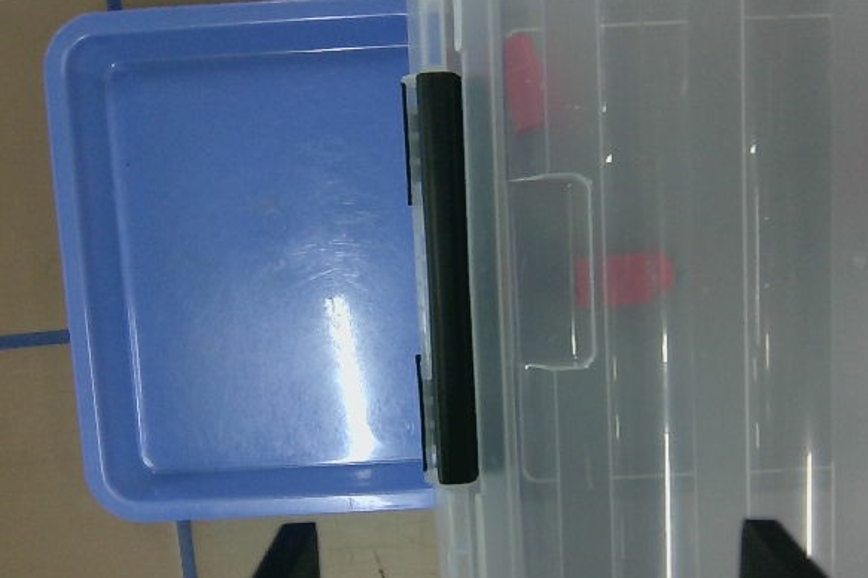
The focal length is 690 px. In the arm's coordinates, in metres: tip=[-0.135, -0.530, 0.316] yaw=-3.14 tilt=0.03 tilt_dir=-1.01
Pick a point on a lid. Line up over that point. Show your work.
Lid: at (235, 231)
Spot straight below the gripper: (506, 328)
Gap right in the picture ≈ -0.184 m
Gap up in the picture ≈ 0.066 m
Picture right, in the arm's axes = (cos(yaw), sin(yaw)) = (cos(-3.14), sin(-3.14)) = (-1.000, -0.002)
Picture up, in the arm's axes = (-sin(yaw), cos(yaw)) = (0.002, -1.000)
Move = gap right × picture right + gap up × picture up = -0.184 × (-1.000, -0.002) + 0.066 × (0.002, -1.000) = (0.184, -0.066) m
Goal = tip + move = (-0.135, -0.530) + (0.184, -0.066) = (0.049, -0.596) m
Distance to move = √(0.184² + (-0.066)²) = 0.195 m
Lined up before moving (within 0.02 m)? 0.195 ≥ 0.02, so no
